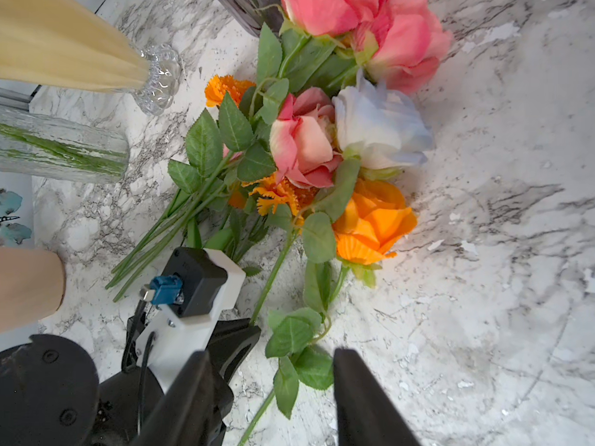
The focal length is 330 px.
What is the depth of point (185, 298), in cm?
20.6
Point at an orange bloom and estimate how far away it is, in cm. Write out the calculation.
Pixel: (376, 220)
Endpoints: (354, 262), (395, 186)
Span in pixels = √((395 - 354)² + (262 - 186)²) = 86 px
Physical span ≈ 5.7 cm
Depth = focal length · physical span / span in pixels = 330 · 5.7 / 86 = 21.9 cm
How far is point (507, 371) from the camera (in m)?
0.204
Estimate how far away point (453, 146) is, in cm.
23.3
